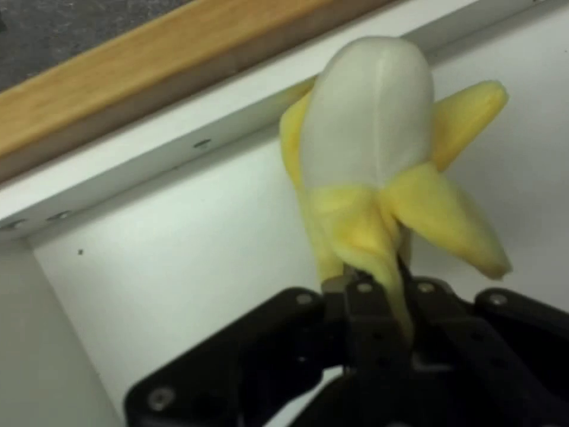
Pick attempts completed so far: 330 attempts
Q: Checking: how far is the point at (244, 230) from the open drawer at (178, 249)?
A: About 4.2 centimetres
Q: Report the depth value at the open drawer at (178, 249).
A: About 26.7 centimetres
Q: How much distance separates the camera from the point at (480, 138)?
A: About 25.9 centimetres
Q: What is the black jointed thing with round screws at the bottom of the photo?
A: A robot gripper
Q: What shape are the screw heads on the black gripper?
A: Round
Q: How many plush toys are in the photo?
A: There is one plush toy.
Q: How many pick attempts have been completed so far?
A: 330 pick attempts have been completed so far.
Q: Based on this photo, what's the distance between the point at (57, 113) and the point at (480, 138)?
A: About 22.6 centimetres
